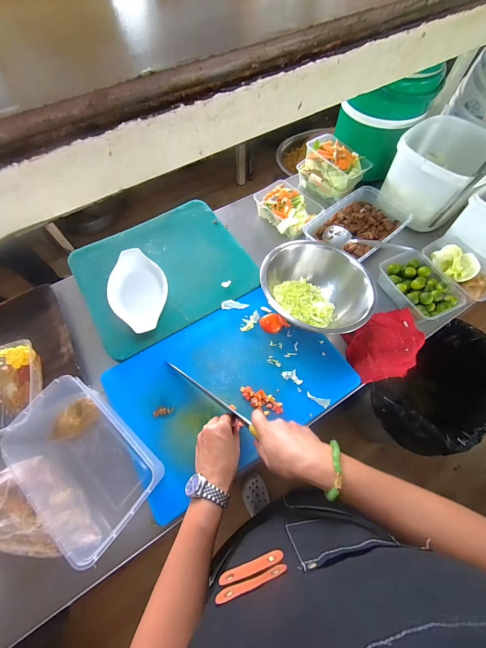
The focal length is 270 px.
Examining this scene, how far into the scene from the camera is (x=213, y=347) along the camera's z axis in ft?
1.868

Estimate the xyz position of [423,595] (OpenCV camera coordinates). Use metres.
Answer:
(0.113, 0.169, 0.166)

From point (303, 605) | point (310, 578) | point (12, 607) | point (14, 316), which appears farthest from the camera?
point (14, 316)

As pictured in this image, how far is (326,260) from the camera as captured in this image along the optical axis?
553 millimetres

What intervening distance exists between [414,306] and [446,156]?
0.495 meters

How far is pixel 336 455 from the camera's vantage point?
32.2cm

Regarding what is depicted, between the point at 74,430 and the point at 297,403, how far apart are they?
0.415 metres

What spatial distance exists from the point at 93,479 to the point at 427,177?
3.081 feet

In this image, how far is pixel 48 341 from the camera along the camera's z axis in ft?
1.894

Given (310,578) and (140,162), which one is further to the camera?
(310,578)

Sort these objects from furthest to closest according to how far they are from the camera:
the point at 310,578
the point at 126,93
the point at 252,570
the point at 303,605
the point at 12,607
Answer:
the point at 12,607
the point at 252,570
the point at 310,578
the point at 303,605
the point at 126,93

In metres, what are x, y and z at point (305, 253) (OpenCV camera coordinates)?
(0.127, -0.145, 0.543)

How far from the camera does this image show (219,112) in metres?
0.122

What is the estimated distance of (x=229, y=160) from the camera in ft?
6.363

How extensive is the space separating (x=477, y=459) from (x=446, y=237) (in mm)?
1060

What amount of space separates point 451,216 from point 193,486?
81.0cm

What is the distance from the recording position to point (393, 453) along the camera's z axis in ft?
3.973

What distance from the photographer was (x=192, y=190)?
2.033 metres

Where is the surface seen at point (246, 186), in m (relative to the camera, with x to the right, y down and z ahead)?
(0.026, -1.058, 2.053)

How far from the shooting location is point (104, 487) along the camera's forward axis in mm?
466

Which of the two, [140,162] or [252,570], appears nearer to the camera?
[140,162]

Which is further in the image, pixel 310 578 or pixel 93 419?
pixel 93 419

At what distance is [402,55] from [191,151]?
0.465ft
